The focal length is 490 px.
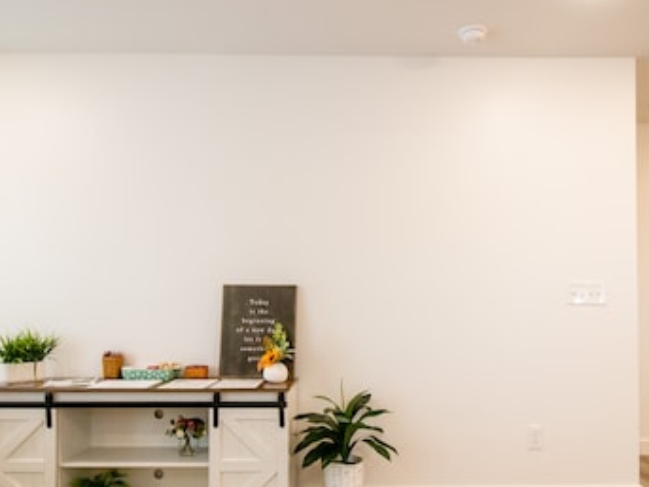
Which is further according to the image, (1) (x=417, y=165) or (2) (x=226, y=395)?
(1) (x=417, y=165)

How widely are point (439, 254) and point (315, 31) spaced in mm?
1448

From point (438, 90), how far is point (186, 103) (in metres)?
1.54

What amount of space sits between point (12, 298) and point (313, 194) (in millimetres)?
1930

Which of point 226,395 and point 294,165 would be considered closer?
point 226,395

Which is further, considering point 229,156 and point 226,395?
point 229,156

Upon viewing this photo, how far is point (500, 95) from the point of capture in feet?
10.1

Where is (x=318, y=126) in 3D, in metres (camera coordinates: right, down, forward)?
(-0.02, -0.69, 3.11)

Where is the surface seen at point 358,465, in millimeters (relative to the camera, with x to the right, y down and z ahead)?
(192, 1228, 2565)

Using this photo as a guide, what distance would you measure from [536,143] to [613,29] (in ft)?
2.25

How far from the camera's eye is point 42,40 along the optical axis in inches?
123

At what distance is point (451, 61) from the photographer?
3116 millimetres

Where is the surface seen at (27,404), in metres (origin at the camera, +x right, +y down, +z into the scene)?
(-1.55, 0.86, 2.60)

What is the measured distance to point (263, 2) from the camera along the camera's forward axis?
8.69ft

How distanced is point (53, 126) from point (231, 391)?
1.99 meters

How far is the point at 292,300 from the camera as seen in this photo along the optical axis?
2.95m

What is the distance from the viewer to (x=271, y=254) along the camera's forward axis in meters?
3.03

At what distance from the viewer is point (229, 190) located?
310 centimetres

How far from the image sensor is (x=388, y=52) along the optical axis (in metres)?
3.09

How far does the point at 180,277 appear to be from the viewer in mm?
3042

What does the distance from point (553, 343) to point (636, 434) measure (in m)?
0.75
